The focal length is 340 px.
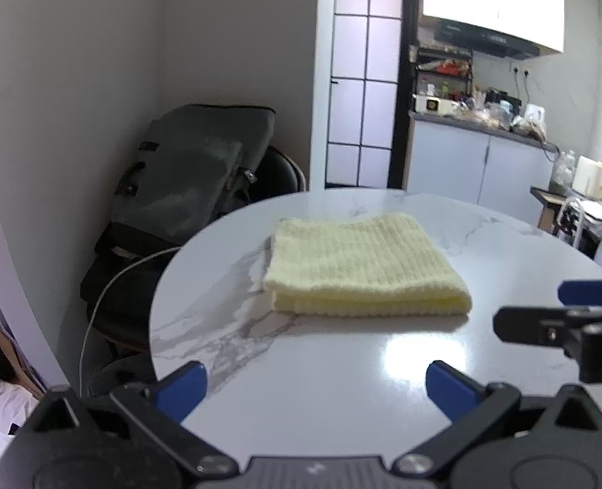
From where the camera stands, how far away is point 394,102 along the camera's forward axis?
7.798ft

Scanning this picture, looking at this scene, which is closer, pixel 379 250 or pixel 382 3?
pixel 379 250

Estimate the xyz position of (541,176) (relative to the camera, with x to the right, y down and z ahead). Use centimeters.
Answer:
(154.2, -49.6, 177.7)

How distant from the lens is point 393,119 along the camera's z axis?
8.000ft

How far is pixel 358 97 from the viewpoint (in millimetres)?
2431

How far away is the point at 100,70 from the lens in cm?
66.2

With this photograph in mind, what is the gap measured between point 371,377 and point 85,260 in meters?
0.80

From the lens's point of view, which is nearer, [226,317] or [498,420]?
[498,420]

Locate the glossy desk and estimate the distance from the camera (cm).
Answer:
(419, 350), 21.8 cm

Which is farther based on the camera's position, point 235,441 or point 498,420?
point 235,441

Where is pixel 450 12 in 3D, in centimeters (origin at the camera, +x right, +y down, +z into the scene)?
(90.5, -150.7, 162.5)

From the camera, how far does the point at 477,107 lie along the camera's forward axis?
193.2 cm

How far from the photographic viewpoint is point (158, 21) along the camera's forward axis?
2.643 feet

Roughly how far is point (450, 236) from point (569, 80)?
2.69m

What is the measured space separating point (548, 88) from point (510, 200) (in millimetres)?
1072

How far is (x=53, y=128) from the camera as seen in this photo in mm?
572

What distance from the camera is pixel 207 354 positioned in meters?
0.21

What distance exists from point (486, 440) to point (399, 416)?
0.12m
